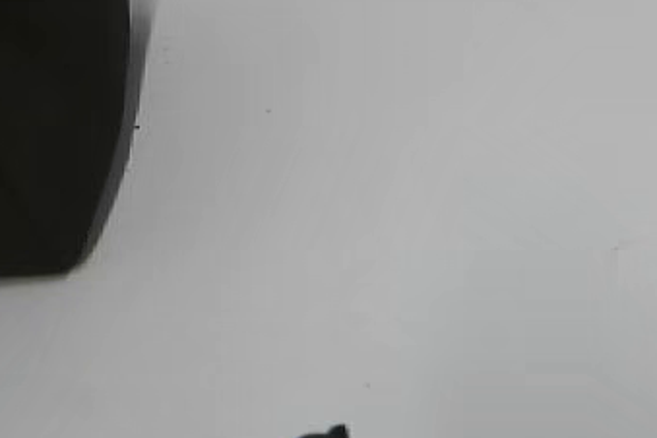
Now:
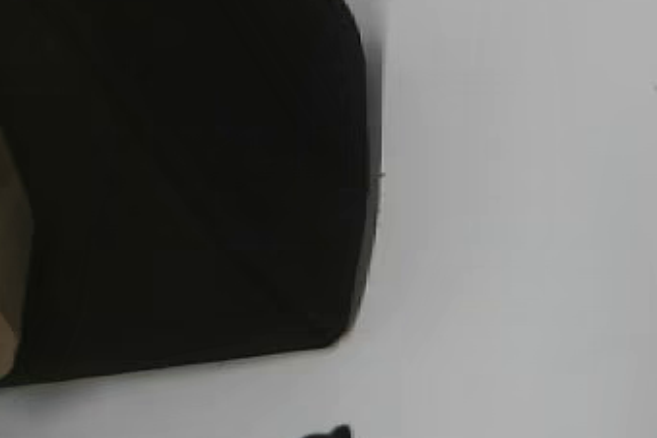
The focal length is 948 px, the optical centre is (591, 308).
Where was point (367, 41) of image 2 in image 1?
[134, 13]
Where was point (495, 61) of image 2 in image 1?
[265, 42]
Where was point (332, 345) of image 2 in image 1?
[63, 275]
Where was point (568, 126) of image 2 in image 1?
[333, 100]
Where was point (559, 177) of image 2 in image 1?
[320, 139]
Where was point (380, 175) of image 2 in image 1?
[134, 127]
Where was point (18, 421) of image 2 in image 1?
out of view
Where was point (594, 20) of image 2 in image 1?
[364, 19]
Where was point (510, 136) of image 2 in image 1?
[274, 103]
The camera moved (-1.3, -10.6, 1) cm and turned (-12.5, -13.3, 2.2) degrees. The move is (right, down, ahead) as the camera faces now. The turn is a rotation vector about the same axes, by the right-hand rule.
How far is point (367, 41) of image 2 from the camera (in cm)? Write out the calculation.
Same point in image 1: (134, 13)
Lens distortion: small
With the camera's turn undone = (134, 13) rotated by (12.5, 13.3, -2.2) degrees = (339, -183)
Parallax in y = -183 - 41 = -224 px
Pixels from centre = -183 - 308 = -491 px
Depth = (focal length * move down - pixels from centre * move ahead) / parallax = (948 * (-10.6) - (-491) * 1) / (-224) = (-10048.8 - (-491)) / (-224) = -9557.8 / (-224) = 42.7 cm
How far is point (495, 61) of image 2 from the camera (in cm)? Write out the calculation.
Same point in image 1: (265, 42)
Lens distortion: small
With the camera's turn undone = (265, 42) rotated by (12.5, 13.3, -2.2) degrees = (466, -169)
Parallax in y = -169 - 61 = -230 px
Pixels from centre = -169 - 308 = -477 px
Depth = (focal length * move down - pixels from centre * move ahead) / parallax = (948 * (-10.6) - (-477) * 1) / (-230) = (-10048.8 - (-477)) / (-230) = -9571.8 / (-230) = 41.6 cm
